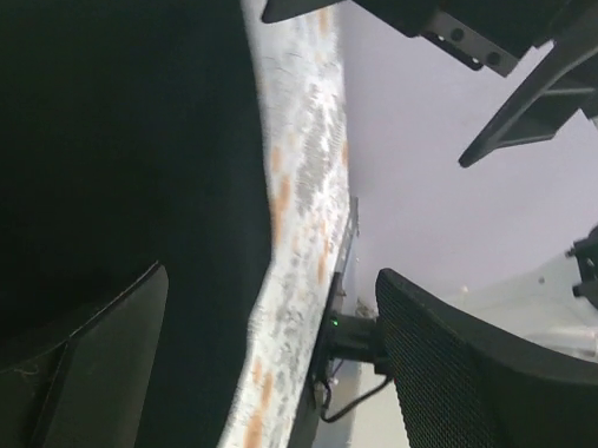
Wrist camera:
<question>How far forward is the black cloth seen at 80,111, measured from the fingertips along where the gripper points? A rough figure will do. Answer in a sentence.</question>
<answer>I'd say 38 millimetres.</answer>
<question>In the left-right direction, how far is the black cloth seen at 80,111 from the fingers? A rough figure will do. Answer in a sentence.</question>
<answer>My estimate is 59 millimetres to the left.</answer>
